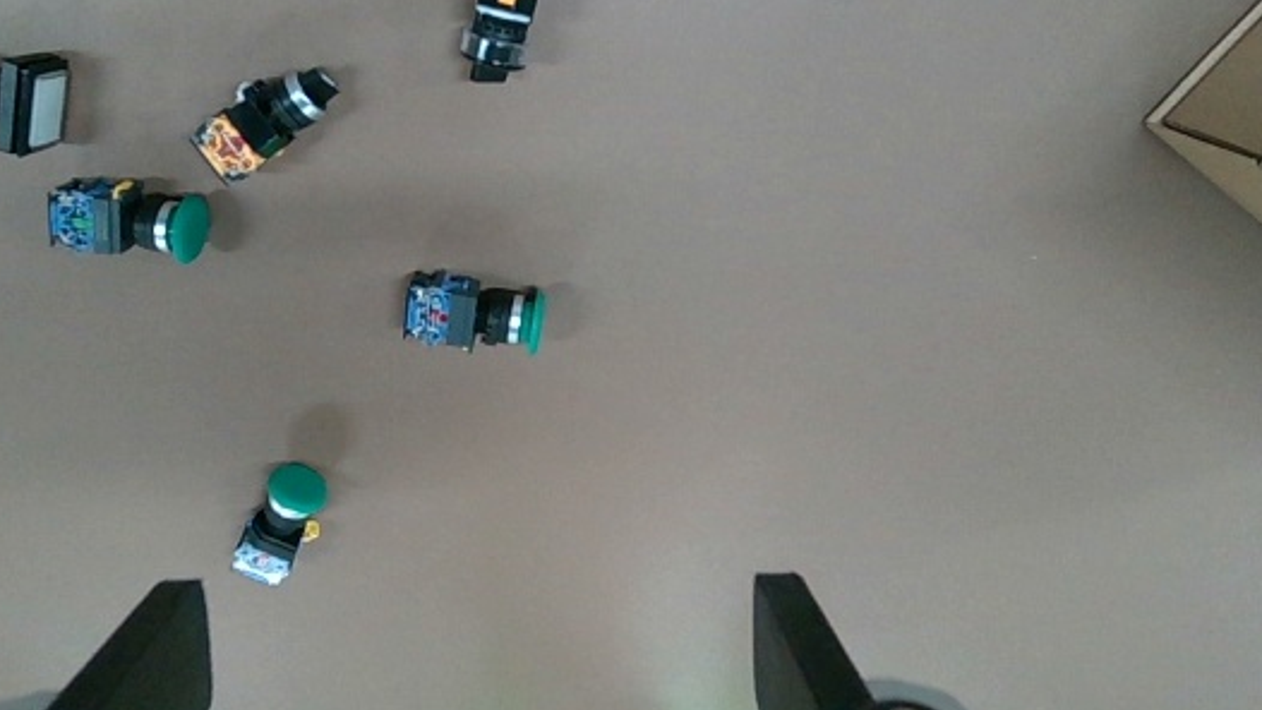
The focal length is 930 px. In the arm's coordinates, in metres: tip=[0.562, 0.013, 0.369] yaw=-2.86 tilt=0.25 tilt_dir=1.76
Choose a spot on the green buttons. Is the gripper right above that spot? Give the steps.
Green buttons: pixel (469, 315)
Going straight down, the gripper lands at: (531, 121)
Error right in the image ~ -0.036 m
Error up in the image ~ -0.105 m
Image right, in the arm's axes = (cos(yaw), sin(yaw)) = (cos(-2.86), sin(-2.86)) = (-0.961, -0.278)
Image up, in the arm's axes = (-sin(yaw), cos(yaw)) = (0.278, -0.961)
Move = error right * image right + error up * image up = -0.036 * (-0.961, -0.278) + (-0.105) * (0.278, -0.961) = (0.005, 0.111) m
New position = tip + move = (0.562, 0.013) + (0.005, 0.111) = (0.567, 0.124) m
Distance to move = sqrt(0.005**2 + 0.111**2) = 0.111 m
Lined up (within 0.02 m)? 0.111 >= 0.02, so no
